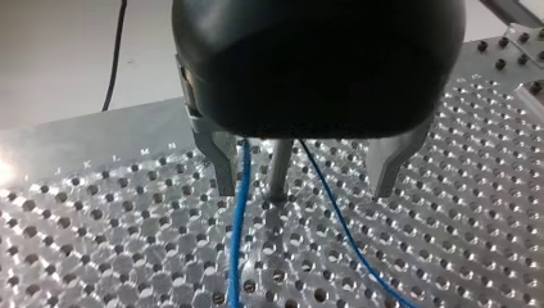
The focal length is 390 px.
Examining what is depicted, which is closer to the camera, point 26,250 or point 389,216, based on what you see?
point 26,250

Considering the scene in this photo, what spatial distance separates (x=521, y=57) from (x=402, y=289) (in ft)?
1.011

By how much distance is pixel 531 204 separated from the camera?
30.3 centimetres

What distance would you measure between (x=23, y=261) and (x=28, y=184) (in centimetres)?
5.7

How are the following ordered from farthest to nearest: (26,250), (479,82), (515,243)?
(479,82) → (515,243) → (26,250)

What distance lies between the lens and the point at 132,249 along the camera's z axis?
9.87 inches

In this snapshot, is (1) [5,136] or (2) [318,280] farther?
(1) [5,136]

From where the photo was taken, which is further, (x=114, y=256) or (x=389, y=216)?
(x=389, y=216)

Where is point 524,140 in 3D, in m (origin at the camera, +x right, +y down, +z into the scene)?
(0.217, -0.022, 0.342)

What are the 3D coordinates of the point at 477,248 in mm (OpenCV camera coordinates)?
(142, 58, 276)

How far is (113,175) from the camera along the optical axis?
0.918 feet

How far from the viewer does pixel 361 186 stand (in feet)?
0.974

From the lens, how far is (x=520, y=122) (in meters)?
0.359

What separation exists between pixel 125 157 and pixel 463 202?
10.15 inches

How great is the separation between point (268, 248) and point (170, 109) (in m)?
0.143

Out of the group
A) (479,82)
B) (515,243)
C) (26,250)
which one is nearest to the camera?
(26,250)

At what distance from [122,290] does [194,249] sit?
48mm

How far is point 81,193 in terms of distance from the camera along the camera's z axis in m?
0.269

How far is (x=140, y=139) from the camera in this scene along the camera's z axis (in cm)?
30.1

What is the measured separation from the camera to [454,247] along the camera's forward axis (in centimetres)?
27.6

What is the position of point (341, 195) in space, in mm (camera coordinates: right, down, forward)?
(49, 22, 290)

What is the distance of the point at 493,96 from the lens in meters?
0.372

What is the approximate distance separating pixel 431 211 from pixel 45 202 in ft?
0.892
